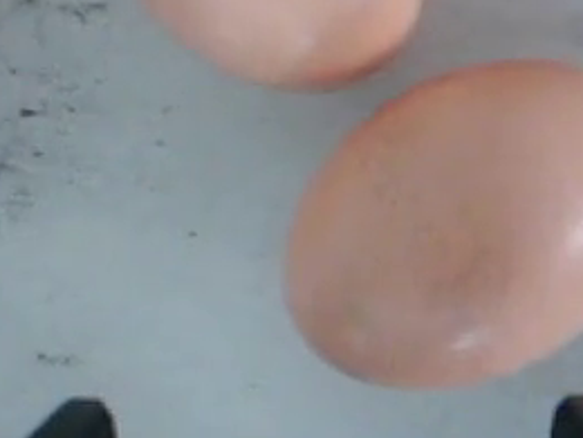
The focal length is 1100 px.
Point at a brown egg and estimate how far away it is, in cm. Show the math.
Pixel: (485, 216)
Endpoints: (411, 93), (542, 356)
Size in pixels = √((542 - 411)² + (356 - 93)²) = 294 px
Real size ≈ 3.8 cm
Distance from the camera = focal length · real size / size in pixels = 1100 · 3.8 / 294 = 14.2 cm
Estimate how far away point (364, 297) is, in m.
0.144
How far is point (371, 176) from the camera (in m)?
0.142
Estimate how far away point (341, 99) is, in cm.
18.6
